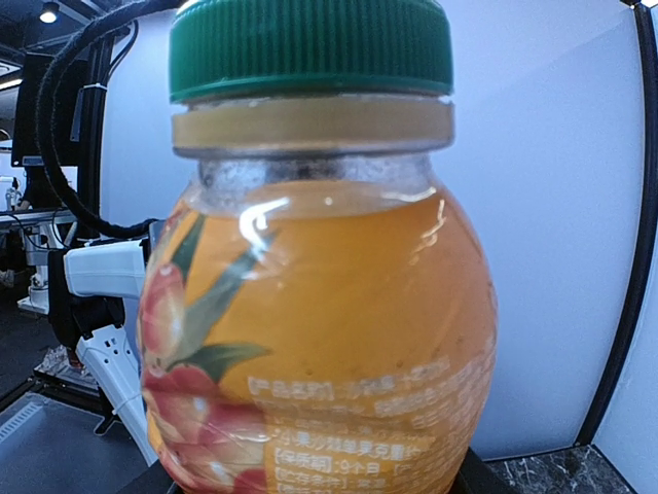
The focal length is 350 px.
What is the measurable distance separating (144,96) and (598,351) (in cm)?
95.8

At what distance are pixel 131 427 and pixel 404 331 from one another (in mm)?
414

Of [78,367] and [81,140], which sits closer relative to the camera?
[81,140]

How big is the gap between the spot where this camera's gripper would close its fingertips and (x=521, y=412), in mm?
663

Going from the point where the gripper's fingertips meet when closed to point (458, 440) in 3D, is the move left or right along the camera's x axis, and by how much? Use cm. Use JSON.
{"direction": "right", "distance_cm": 2.7}

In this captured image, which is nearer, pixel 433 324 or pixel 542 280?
pixel 433 324

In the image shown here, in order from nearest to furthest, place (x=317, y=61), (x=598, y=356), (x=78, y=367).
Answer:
1. (x=317, y=61)
2. (x=598, y=356)
3. (x=78, y=367)

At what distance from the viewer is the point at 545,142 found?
47.4 centimetres

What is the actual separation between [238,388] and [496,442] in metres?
0.73

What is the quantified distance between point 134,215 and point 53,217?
243 mm

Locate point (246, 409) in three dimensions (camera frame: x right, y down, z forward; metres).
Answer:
(-0.012, 0.026, 0.052)

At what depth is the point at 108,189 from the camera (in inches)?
19.88

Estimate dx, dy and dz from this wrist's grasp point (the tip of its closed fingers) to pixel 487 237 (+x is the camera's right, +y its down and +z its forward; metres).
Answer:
(0.260, -0.069, 0.409)

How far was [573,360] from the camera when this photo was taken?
539mm

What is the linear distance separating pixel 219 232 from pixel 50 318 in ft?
1.48

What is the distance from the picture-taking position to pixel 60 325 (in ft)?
1.14

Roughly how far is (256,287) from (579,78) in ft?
2.24

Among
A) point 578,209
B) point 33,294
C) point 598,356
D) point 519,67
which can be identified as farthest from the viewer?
point 33,294

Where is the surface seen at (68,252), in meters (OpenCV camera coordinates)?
(-0.285, 0.005, 0.331)

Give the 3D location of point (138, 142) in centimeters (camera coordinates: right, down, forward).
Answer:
(-28.7, -16.7, 49.1)

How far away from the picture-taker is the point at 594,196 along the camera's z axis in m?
0.49

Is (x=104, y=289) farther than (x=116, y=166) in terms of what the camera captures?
No

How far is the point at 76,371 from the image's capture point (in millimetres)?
661

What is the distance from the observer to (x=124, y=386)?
1.129 ft

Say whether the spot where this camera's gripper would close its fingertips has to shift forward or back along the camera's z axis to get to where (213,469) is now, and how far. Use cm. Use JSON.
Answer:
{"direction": "back", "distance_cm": 4.0}

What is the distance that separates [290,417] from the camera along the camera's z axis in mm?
51

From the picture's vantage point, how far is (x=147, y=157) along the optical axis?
1.624 feet
